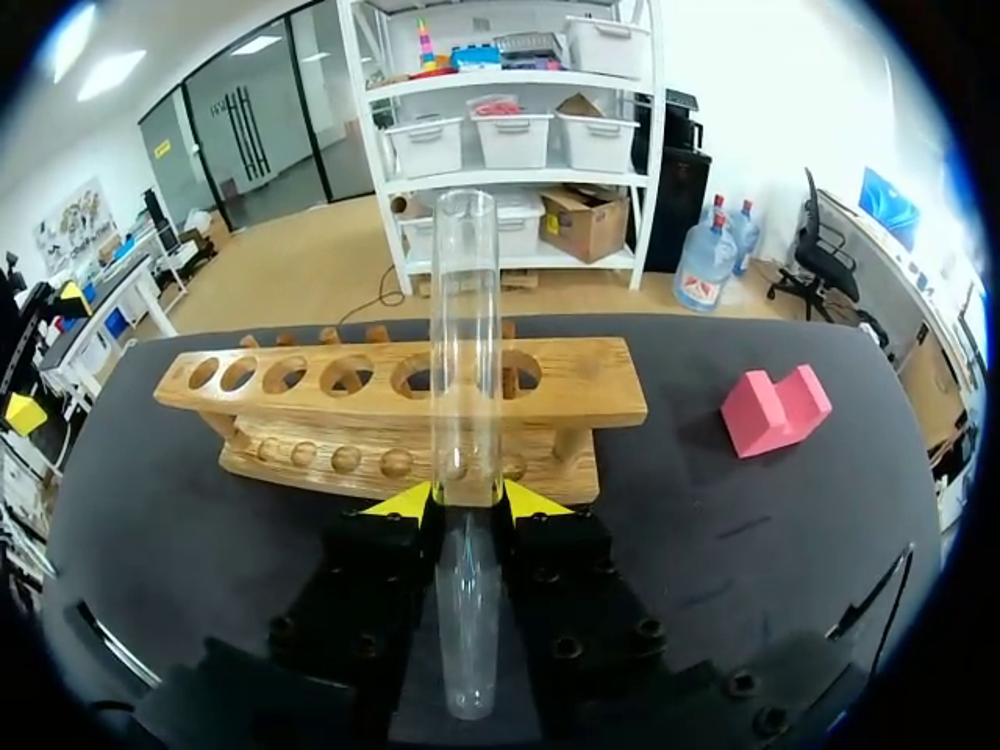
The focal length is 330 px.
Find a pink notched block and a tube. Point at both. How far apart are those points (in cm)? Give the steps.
Pink notched block: pixel (752, 407), depth: about 14.6 cm
Tube: pixel (466, 394), depth: about 9.6 cm
Offset in the image plane: about 16.8 cm
Depth offset = 14.6 - 9.6 = 5.0 cm
Straight-line distance = sqrt(offset in the image plane^2 + depth offset^2) = sqrt(16.8^2 + 5.0^2) = 17.5 cm
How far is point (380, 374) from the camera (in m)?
0.115
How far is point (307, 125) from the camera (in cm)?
221.2
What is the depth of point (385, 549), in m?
0.065
